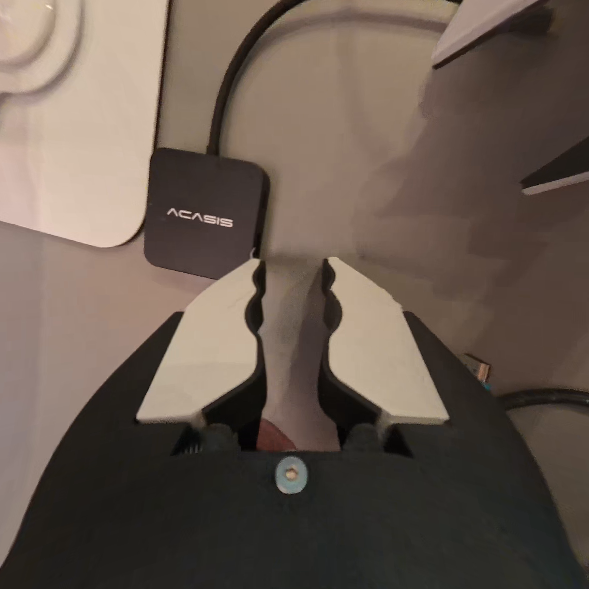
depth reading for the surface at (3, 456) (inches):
8.6
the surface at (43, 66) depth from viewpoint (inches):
5.3
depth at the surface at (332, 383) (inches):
2.8
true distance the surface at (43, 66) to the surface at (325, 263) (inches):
6.9
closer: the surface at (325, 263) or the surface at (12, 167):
surface at (325, 263)
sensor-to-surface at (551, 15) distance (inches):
4.3
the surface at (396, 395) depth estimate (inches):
2.7
